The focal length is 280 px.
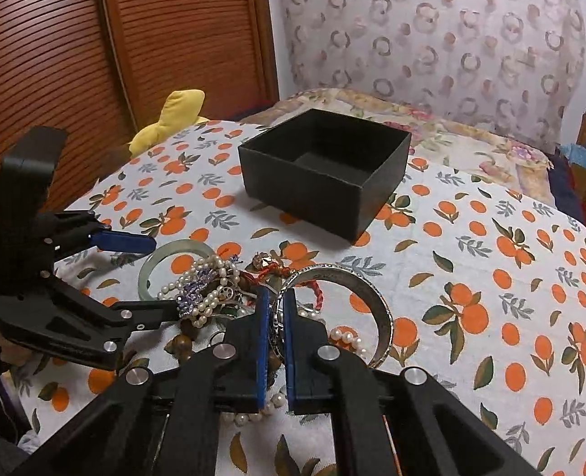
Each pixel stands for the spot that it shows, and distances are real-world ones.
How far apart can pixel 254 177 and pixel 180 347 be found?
0.540 feet

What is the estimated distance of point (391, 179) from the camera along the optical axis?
0.252m

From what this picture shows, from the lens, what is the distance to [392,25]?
1.432 meters

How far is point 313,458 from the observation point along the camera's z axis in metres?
0.118

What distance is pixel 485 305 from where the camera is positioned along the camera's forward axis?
0.175 m

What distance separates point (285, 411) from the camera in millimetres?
140

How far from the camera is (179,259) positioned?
0.230m

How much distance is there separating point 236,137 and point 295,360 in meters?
0.389

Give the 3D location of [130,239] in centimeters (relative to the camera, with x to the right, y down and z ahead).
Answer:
(-14.1, 0.2, 21.4)

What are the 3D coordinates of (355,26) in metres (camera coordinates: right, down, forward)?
(0.481, -1.522, 1.557)

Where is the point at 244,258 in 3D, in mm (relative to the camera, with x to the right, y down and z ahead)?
(-40, 17, 228)

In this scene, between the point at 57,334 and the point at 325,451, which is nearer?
the point at 57,334

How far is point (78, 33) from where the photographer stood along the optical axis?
45.8cm

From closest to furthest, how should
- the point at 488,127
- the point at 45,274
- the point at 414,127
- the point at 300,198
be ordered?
1. the point at 45,274
2. the point at 300,198
3. the point at 414,127
4. the point at 488,127

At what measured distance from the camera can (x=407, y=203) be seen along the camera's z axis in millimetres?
266

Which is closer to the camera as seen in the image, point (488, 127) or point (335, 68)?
point (488, 127)

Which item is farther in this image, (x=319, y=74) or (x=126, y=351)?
(x=319, y=74)

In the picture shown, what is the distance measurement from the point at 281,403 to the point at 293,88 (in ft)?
8.051

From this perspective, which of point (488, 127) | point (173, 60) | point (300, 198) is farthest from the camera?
point (488, 127)

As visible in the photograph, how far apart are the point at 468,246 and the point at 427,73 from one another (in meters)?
1.937

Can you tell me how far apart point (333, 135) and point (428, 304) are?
22.0 centimetres

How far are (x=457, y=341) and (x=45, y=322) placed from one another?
0.249m

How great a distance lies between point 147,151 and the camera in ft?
1.312
